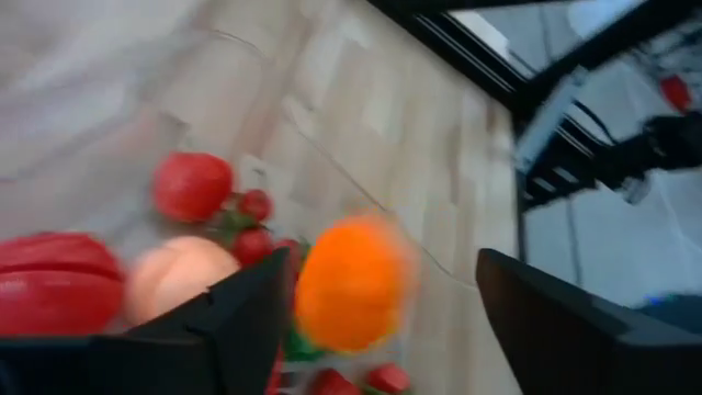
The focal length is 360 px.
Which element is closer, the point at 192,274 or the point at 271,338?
the point at 271,338

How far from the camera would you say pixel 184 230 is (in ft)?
0.753

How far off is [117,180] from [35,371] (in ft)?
0.727

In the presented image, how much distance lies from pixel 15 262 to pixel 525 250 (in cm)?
44.7

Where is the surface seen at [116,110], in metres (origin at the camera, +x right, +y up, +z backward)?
(-0.159, 0.061, -0.236)

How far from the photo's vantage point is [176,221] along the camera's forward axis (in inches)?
9.04

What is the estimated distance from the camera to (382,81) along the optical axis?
39.9cm

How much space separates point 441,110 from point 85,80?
14.00 inches

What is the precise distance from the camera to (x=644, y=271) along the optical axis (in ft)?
9.106

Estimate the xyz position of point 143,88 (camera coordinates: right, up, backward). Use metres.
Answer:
(-0.150, 0.081, -0.251)

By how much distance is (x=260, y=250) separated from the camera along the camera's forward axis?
0.222m

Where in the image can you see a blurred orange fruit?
(350, 282)

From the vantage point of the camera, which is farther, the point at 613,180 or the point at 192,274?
the point at 613,180

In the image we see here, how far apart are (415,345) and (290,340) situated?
0.408ft

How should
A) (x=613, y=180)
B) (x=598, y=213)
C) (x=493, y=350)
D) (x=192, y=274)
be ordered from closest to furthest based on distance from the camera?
(x=192, y=274)
(x=493, y=350)
(x=613, y=180)
(x=598, y=213)

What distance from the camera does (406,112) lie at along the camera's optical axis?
40.2 centimetres

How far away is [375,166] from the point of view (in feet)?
1.130

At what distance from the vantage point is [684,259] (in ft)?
10.644
